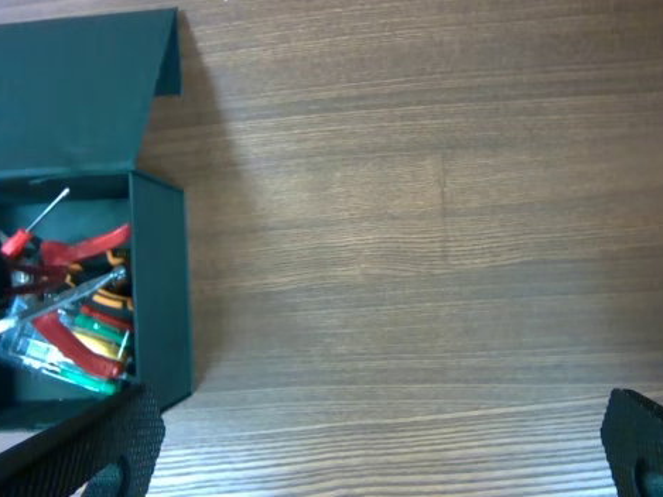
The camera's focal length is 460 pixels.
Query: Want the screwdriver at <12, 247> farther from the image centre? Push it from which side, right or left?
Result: right
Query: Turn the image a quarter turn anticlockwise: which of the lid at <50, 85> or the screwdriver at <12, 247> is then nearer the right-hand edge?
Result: the screwdriver
